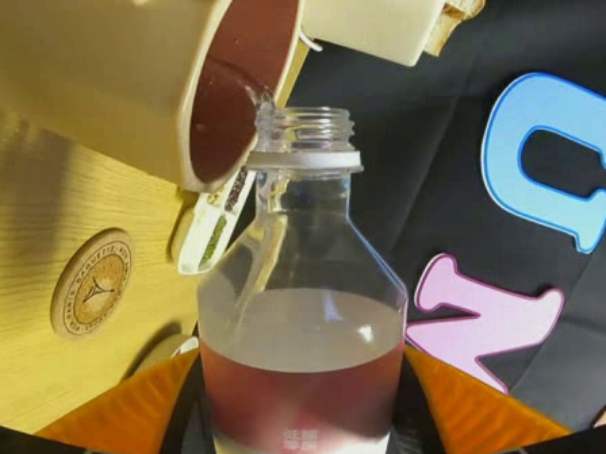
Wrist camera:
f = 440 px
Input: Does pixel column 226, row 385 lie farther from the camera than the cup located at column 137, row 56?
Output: yes
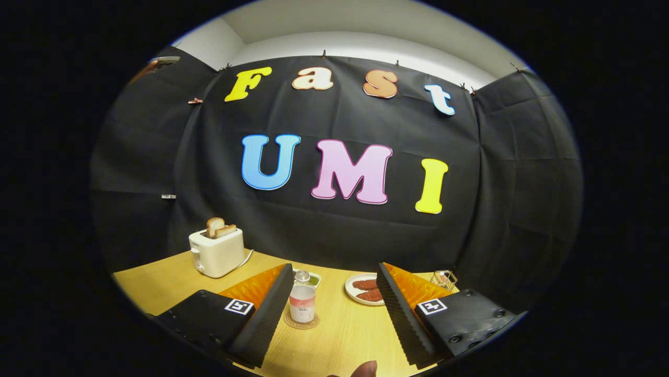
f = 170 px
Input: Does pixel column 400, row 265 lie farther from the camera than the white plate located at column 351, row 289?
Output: yes
